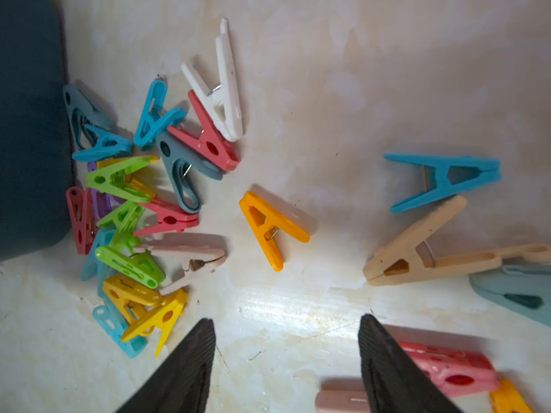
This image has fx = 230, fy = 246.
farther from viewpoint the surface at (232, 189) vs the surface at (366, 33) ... the surface at (232, 189)
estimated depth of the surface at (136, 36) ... 7.4 inches
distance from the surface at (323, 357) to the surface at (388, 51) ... 6.8 inches
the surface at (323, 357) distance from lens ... 5.8 inches
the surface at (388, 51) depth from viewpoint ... 4.7 inches
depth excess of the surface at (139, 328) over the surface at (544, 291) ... 3.5 inches
